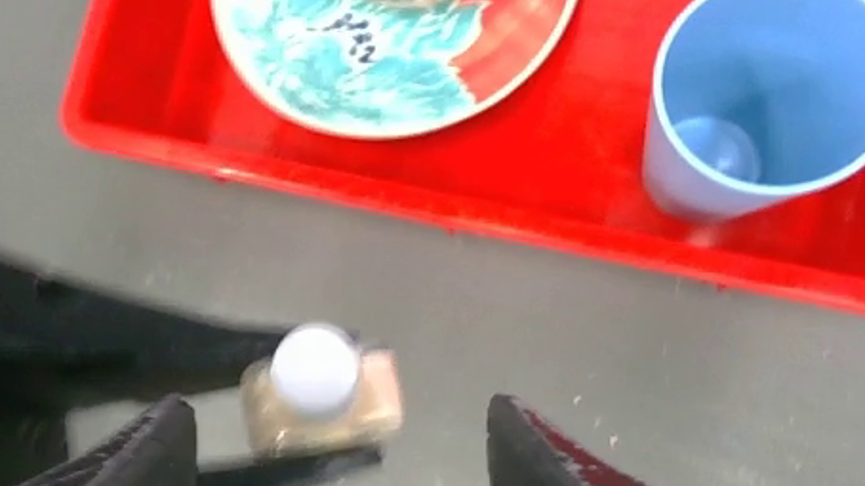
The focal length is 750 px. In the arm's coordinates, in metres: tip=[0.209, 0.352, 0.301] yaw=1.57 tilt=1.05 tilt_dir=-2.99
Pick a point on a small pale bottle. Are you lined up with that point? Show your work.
Small pale bottle: pixel (328, 393)
Going straight down, the gripper lands at: (341, 410)
Gap right in the image ≈ 0.003 m
Gap up in the image ≈ 0.003 m
Image right, in the arm's axes = (cos(yaw), sin(yaw)) = (cos(1.57), sin(1.57)) = (0.001, 1.000)
Image up, in the arm's axes = (-sin(yaw), cos(yaw)) = (-1.000, 0.001)
Move = gap right × image right + gap up × image up = 0.003 × (0.001, 1.000) + 0.003 × (-1.000, 0.001) = (-0.003, 0.003) m
New position = tip + move = (0.209, 0.352) + (-0.003, 0.003) = (0.206, 0.355) m
Length of the move = √((-0.003)² + 0.003²) = 0.004 m
Lined up (within 0.02 m)? 0.004 < 0.02, so yes
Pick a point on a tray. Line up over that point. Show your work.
Tray: pixel (540, 170)
Going straight down, the gripper lands at: (341, 410)
Gap right in the image ≈ 0.039 m
Gap up in the image ≈ 0.141 m
Image right, in the arm's axes = (cos(yaw), sin(yaw)) = (cos(1.57), sin(1.57)) = (0.001, 1.000)
Image up, in the arm's axes = (-sin(yaw), cos(yaw)) = (-1.000, 0.001)
Move = gap right × image right + gap up × image up = 0.039 × (0.001, 1.000) + 0.141 × (-1.000, 0.001) = (-0.141, 0.039) m
New position = tip + move = (0.209, 0.352) + (-0.141, 0.039) = (0.068, 0.391) m
Length of the move = √((-0.141)² + 0.039²) = 0.146 m
Lined up before moving (within 0.02 m)? 0.146 ≥ 0.02, so no
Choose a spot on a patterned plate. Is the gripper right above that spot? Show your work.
Patterned plate: pixel (357, 65)
Going straight down, the gripper lands at: (341, 410)
Gap right in the image ≈ -0.063 m (measured parallel to the ground, though from here the point appears right of the landing spot)
Gap up in the image ≈ 0.207 m
Image right, in the arm's axes = (cos(yaw), sin(yaw)) = (cos(1.57), sin(1.57)) = (0.001, 1.000)
Image up, in the arm's axes = (-sin(yaw), cos(yaw)) = (-1.000, 0.001)
Move = gap right × image right + gap up × image up = -0.063 × (0.001, 1.000) + 0.207 × (-1.000, 0.001) = (-0.207, -0.063) m
New position = tip + move = (0.209, 0.352) + (-0.207, -0.063) = (0.002, 0.289) m
Length of the move = √((-0.207)² + (-0.063)²) = 0.216 m
Lined up (within 0.02 m)? 0.216 ≥ 0.02, so no
